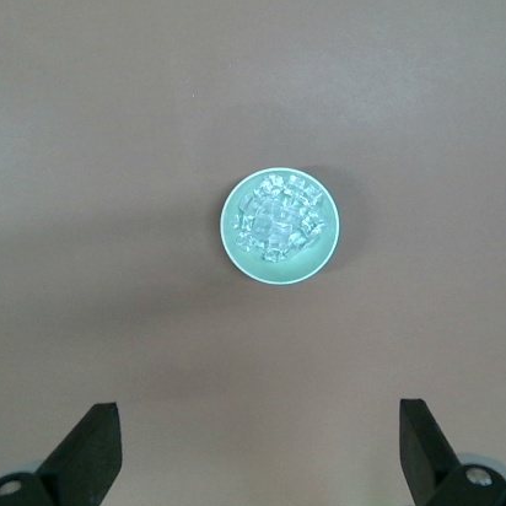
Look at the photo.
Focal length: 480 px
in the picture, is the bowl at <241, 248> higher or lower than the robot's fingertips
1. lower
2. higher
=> 2
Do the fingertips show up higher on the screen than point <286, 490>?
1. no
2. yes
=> 2
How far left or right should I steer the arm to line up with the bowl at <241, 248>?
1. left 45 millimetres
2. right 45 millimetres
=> 1
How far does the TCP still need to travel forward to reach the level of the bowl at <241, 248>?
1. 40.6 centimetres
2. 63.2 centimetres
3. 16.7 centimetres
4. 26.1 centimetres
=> 1
